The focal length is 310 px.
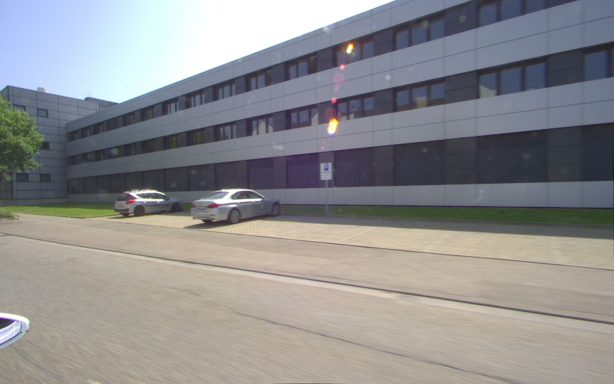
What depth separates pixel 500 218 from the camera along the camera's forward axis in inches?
447

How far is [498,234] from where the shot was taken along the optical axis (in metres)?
9.26

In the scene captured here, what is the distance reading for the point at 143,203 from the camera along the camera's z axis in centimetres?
1922

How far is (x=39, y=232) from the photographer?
13.3 m

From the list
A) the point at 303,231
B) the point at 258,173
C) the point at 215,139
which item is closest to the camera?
the point at 303,231

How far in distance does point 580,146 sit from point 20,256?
20.0 metres

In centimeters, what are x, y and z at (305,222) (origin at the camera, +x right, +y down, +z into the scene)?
(-8, 103, 1349)

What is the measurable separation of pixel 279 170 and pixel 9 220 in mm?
16444

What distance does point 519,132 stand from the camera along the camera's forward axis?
14320 millimetres

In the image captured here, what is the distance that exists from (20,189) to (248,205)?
45.8 meters

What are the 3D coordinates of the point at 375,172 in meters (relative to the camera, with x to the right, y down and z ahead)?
(4.04, -1.46, 18.57)

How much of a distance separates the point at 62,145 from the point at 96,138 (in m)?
9.98

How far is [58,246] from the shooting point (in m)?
9.86

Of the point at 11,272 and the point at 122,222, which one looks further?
the point at 122,222

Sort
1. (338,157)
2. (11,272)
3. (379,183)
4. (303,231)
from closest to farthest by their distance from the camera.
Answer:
(11,272), (303,231), (379,183), (338,157)

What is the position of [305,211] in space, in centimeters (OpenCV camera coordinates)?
(-11, 71, 1684)

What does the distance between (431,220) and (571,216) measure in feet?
15.6

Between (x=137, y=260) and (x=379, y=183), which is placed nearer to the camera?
(x=137, y=260)

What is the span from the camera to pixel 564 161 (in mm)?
13551

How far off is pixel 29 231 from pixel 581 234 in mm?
20267

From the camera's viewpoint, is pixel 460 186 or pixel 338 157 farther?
pixel 338 157

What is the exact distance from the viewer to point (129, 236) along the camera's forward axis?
37.9ft

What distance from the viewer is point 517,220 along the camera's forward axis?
35.7 feet
